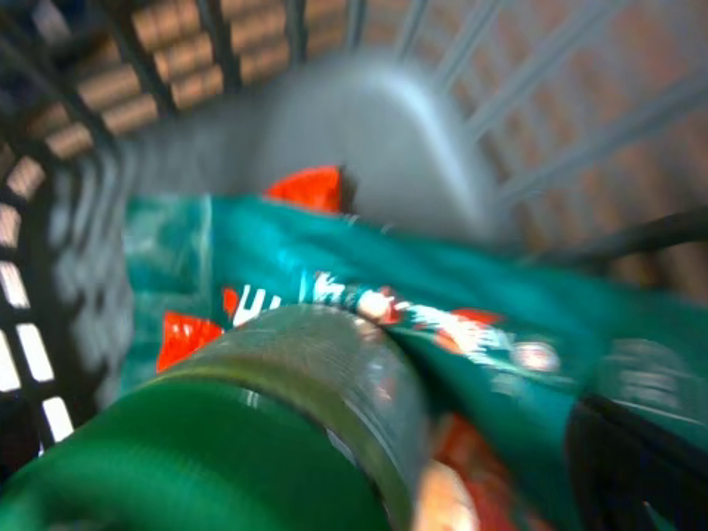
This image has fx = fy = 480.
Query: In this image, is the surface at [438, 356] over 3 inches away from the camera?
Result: Yep
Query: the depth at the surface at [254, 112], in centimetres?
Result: The distance between the lens and the surface at [254, 112] is 24.9 centimetres.
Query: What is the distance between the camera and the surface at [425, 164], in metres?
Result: The z-distance from the camera to the surface at [425, 164] is 0.261 metres.
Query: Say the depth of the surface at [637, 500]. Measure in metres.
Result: The surface at [637, 500] is at a depth of 0.086 metres.
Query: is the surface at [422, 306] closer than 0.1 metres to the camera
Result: Nope
